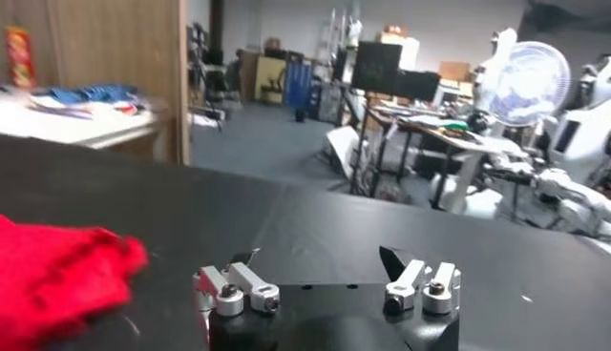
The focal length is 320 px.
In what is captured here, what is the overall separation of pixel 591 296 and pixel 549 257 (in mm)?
91

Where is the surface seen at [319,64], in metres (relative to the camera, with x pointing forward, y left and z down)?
(6.799, -0.259, -2.509)

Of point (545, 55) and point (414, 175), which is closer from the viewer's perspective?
point (545, 55)

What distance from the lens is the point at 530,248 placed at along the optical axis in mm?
524

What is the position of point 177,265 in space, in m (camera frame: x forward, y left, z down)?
(0.357, 0.149, 0.098)

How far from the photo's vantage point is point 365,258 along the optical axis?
1.393 feet

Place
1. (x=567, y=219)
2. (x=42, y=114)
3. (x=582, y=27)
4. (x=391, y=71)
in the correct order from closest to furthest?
(x=42, y=114), (x=567, y=219), (x=391, y=71), (x=582, y=27)

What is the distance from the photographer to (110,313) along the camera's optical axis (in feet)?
0.925

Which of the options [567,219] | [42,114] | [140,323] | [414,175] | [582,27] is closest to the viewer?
[140,323]

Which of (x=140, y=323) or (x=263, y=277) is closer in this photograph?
(x=140, y=323)

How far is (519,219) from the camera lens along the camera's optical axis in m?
2.707

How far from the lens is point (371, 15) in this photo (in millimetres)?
6139

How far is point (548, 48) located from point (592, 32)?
622.7 cm

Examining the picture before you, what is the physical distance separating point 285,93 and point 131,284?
23.216 feet

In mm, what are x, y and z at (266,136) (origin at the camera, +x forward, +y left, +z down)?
(4400, 567, -605)

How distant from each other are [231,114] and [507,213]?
4.277 metres

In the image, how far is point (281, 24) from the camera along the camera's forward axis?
21.623 ft

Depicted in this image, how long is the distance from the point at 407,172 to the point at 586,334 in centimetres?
344.5

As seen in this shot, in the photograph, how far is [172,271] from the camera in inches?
13.69

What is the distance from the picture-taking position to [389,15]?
6.036 m

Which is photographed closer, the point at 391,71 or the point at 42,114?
the point at 42,114

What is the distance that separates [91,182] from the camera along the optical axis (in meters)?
0.518

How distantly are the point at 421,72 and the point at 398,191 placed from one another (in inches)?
60.27
